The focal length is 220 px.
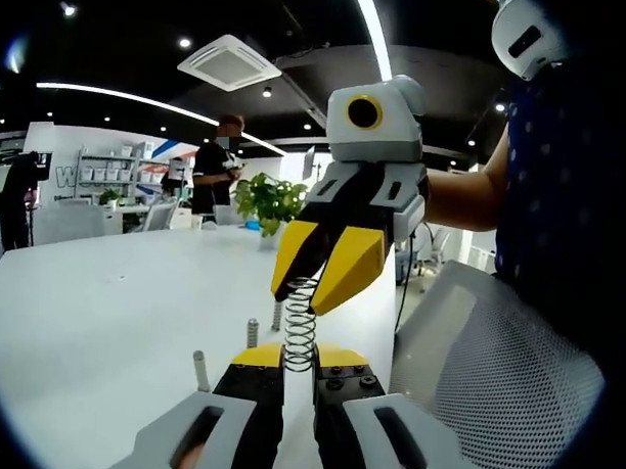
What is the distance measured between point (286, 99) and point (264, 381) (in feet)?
14.950

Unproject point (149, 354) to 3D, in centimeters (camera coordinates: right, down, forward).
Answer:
(-21.5, 15.7, 19.1)

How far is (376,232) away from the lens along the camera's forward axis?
0.342ft

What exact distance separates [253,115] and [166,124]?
2.394 meters

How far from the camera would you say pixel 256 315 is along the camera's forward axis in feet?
1.201

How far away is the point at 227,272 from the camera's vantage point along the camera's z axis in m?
0.571

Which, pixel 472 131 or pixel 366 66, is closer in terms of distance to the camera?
pixel 366 66

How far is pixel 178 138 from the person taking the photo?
15.373ft

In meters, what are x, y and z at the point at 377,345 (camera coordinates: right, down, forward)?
(0.107, 0.180, 0.307)

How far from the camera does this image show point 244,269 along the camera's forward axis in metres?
0.620

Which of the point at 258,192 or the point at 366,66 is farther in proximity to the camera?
the point at 366,66

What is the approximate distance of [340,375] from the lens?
7.5cm

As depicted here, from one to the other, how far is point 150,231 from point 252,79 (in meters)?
2.173

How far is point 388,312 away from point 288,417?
337 mm

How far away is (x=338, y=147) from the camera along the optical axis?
17.2 cm

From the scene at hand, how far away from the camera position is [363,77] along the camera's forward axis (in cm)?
261.2

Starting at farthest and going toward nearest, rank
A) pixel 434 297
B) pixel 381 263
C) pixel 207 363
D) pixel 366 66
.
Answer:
pixel 366 66
pixel 434 297
pixel 207 363
pixel 381 263
